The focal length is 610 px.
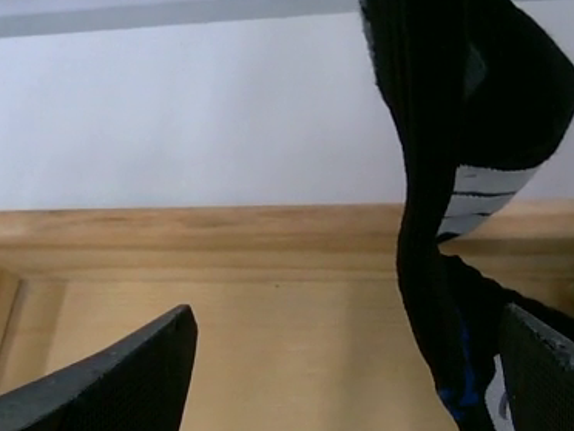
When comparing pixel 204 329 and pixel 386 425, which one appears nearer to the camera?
pixel 386 425

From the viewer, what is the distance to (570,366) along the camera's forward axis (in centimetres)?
10.1

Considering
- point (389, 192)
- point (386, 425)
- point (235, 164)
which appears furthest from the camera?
point (235, 164)

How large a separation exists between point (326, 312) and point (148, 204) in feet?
0.387

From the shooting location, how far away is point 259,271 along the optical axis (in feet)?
0.914

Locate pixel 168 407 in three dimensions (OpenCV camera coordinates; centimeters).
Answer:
(-2.5, 4.1, 13.3)

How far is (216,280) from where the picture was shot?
292 mm

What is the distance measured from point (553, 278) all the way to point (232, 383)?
0.484ft

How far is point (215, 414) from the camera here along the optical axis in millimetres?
265

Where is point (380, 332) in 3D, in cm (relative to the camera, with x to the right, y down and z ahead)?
(4.1, 5.2, 26.3)

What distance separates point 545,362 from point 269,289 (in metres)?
0.182

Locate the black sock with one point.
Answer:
[442,95]

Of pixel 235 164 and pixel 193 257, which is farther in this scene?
pixel 235 164

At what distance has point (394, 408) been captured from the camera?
0.810ft

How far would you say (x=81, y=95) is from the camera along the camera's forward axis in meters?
0.380

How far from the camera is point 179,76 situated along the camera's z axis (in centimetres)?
36.9

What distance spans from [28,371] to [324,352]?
0.463 feet

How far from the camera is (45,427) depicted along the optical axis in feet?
0.275
